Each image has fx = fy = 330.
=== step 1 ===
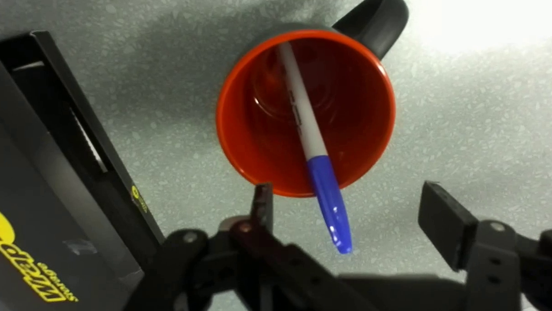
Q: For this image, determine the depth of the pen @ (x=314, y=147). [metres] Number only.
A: 0.182
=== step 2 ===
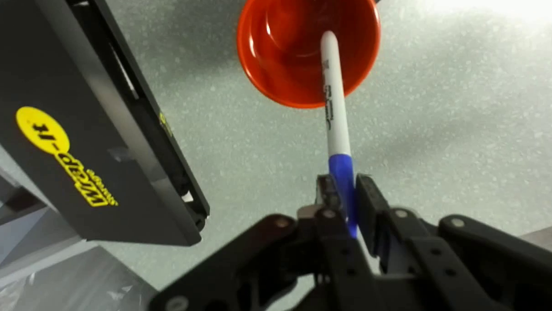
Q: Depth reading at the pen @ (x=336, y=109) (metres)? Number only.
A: 0.186
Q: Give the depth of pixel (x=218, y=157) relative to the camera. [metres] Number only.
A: 0.368
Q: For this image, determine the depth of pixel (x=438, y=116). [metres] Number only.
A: 0.329
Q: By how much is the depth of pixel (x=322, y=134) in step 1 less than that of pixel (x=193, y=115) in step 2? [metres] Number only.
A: 0.116
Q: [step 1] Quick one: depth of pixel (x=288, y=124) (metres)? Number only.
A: 0.243
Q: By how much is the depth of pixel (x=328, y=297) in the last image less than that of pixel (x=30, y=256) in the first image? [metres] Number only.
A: 0.171
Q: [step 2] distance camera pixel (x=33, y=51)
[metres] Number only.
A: 0.248
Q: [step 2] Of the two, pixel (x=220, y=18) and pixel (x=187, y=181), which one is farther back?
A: pixel (x=187, y=181)
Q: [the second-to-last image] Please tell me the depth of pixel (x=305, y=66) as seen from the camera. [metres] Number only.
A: 0.229
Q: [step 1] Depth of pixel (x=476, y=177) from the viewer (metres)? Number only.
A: 0.289
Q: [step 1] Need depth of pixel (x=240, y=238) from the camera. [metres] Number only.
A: 0.114
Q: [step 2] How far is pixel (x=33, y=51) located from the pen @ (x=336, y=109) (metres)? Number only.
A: 0.225
